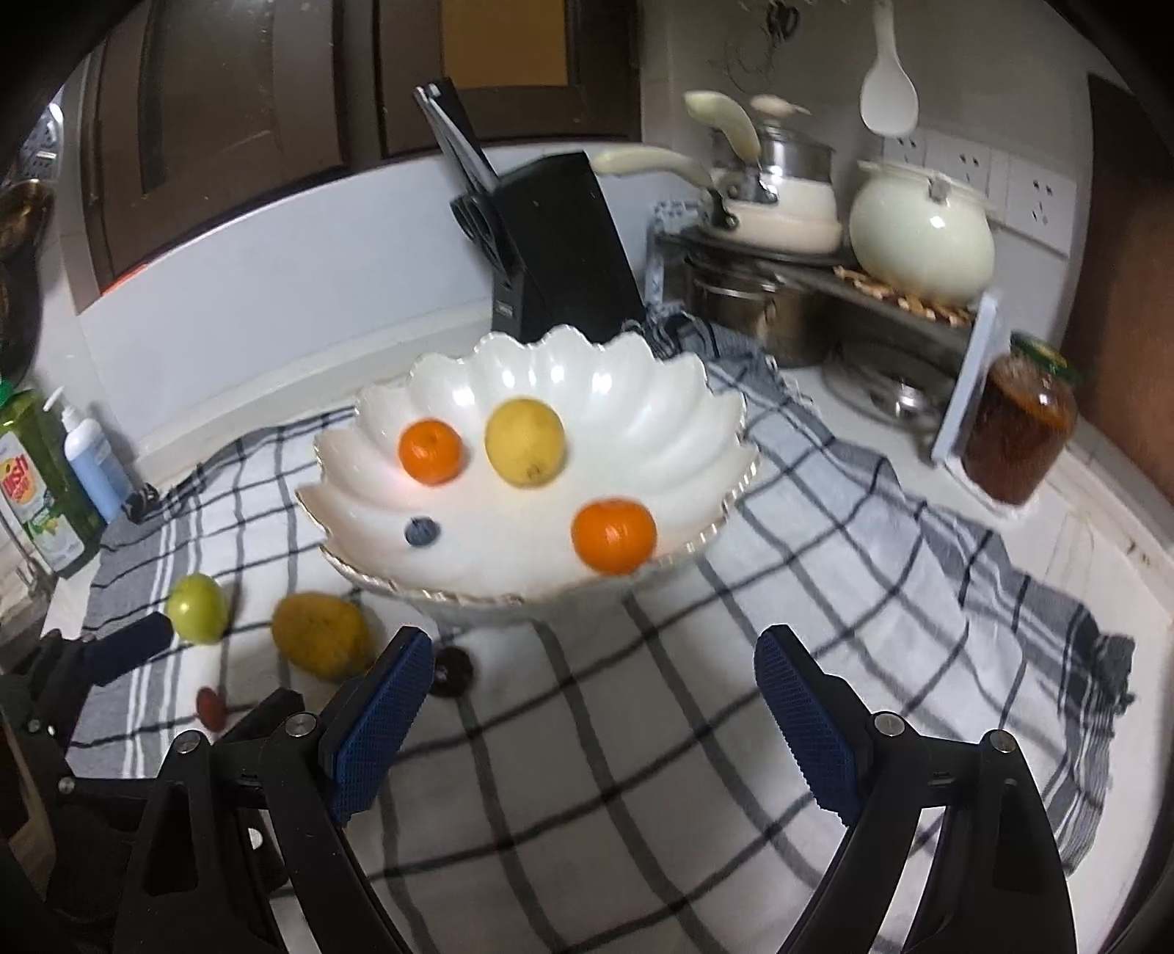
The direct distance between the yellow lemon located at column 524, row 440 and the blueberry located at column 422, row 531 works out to 8.8 centimetres.
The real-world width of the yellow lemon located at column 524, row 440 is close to 5.5 centimetres.
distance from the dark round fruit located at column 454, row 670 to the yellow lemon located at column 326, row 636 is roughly 7.1 centimetres
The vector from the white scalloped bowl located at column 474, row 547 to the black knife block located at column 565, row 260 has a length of 29.4 centimetres.
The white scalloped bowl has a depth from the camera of 27.8 centimetres.
